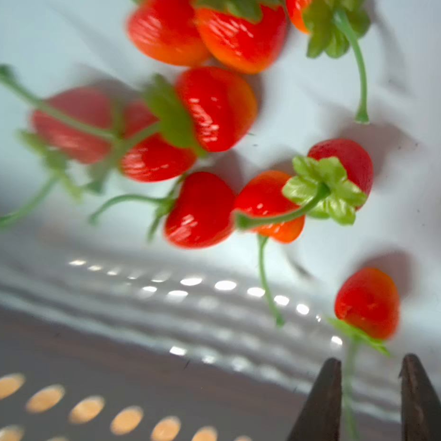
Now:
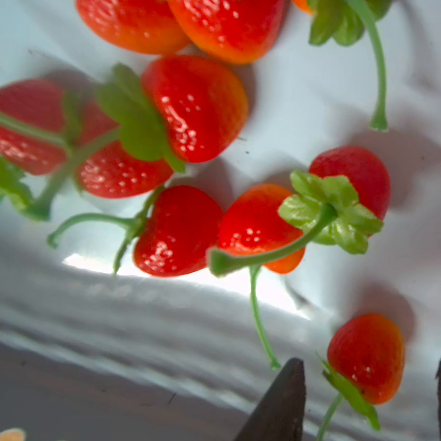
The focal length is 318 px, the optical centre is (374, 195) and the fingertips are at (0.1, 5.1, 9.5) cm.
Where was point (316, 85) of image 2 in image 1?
[311, 90]
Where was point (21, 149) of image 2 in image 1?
[74, 141]
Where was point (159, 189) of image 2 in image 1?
[184, 175]
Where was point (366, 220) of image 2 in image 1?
[354, 193]
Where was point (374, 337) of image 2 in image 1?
[376, 283]
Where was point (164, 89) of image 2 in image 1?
[193, 92]
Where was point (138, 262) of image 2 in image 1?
[167, 233]
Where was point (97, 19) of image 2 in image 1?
[142, 39]
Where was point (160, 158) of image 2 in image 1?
[189, 146]
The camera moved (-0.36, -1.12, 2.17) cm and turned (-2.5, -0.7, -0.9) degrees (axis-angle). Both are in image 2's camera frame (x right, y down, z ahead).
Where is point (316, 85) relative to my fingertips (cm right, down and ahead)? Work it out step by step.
Same point in image 1: (311, 90)
Lens distortion: small, but non-square pixels can throw off triangulation
Estimated depth ~ 9.7 cm
Right of the camera ~ -1.7 cm
Down from the camera ~ -3.1 cm
Offset = (right, down, depth) - fingertips = (-1.7, -3.1, 9.7) - (0.1, 5.1, 9.5) = (-1.8, -8.2, 0.2) cm
Between the fingers? no
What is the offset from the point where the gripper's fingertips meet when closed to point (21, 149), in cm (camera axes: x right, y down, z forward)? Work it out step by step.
Same point in image 1: (74, 141)
Lens distortion: small
With the camera's turn undone = (74, 141) rotated by (2.5, 0.7, 0.9) degrees = (80, 123)
Shift in x = 80 - 21 = 59 px
Pixels from centre = 80 - 374 = -294 px
Depth = (focal length * move right - pixels from centre * move ahead) / shift = (318 * (-0.36) - (-294) * 2.17) / 59 = (-114.48 - (-637.98)) / 59 = 523.5 / 59 = 8.9 cm
Right of the camera = (x - centre x) * depth / focal length = (21 - 374) * 8.9 / 318 = -9.9 cm
Down from the camera = (y - centre y) * depth / focal length = (149 - 195) * 8.9 / 318 = -1.3 cm
Offset = (right, down, depth) - fingertips = (-9.9, -1.3, 8.9) - (0.1, 5.1, 9.5) = (-10.0, -6.4, -0.6) cm
Between the fingers? no
